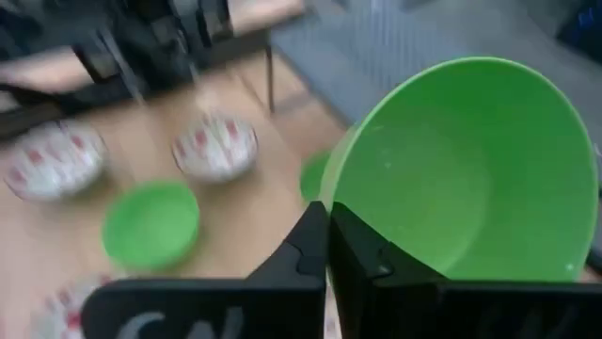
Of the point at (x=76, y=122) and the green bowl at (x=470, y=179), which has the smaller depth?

the green bowl at (x=470, y=179)

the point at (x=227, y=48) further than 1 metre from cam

no

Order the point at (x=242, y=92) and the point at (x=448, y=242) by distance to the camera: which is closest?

the point at (x=448, y=242)

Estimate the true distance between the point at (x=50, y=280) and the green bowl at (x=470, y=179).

around 0.486 metres

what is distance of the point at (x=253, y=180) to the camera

around 0.481 metres

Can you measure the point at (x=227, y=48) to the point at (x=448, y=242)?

around 0.597 metres

